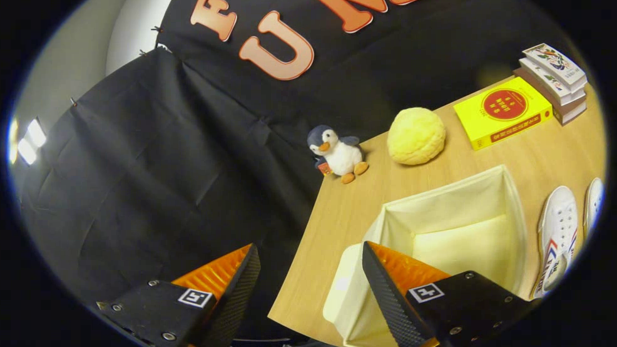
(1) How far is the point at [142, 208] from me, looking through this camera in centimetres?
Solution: It's roughly 60.9 centimetres from the lens.
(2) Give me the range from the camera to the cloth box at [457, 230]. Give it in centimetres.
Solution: 28.6 centimetres or so.
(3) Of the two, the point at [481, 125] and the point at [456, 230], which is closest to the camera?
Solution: The point at [456, 230] sits closer.
